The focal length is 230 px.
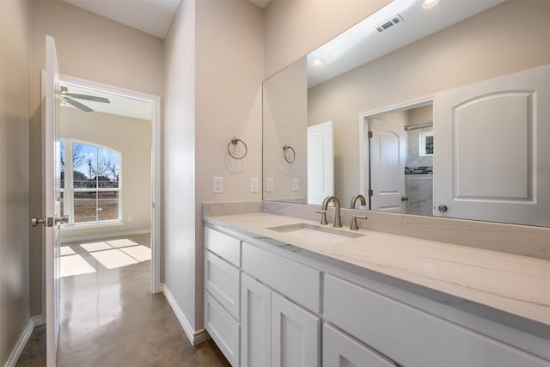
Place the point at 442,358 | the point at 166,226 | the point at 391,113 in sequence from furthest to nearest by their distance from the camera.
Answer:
the point at 166,226 > the point at 391,113 > the point at 442,358

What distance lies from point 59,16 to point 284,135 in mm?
2169

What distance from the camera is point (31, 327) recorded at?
6.04ft

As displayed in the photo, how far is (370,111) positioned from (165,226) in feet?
7.33

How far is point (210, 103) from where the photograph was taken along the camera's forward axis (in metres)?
1.75

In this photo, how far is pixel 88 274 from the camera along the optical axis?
9.60 ft

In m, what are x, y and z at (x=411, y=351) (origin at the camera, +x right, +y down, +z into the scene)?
(0.35, 0.44, 0.60)

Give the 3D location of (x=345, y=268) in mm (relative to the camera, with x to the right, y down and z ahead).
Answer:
(232, 278, 757)

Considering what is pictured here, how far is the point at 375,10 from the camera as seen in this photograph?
1.27 m

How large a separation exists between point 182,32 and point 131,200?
4417 millimetres

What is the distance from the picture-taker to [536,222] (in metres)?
0.83

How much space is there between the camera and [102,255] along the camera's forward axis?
3688mm

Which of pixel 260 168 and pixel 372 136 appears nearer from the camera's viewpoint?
pixel 372 136

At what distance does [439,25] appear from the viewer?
108cm

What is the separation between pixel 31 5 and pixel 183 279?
252 cm

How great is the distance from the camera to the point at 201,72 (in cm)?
172

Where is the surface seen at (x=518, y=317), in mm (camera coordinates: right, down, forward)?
(474, 261, 451)

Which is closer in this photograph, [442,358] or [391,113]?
[442,358]

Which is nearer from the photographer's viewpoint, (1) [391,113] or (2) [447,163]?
(2) [447,163]

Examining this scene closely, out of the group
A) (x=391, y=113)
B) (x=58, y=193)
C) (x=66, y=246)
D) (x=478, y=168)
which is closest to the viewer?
(x=478, y=168)

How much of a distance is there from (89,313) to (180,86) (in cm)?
217

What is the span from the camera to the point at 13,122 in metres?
1.54

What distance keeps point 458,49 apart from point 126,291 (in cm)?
333
